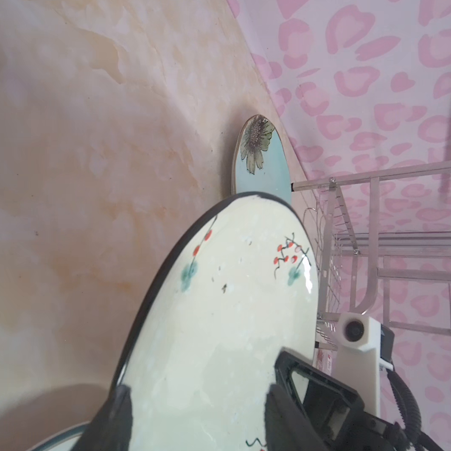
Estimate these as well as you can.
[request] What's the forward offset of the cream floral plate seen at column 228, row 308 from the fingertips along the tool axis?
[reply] 6.7cm
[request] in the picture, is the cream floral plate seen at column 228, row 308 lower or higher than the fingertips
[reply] Higher
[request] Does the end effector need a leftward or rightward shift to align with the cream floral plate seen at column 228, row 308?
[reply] Right
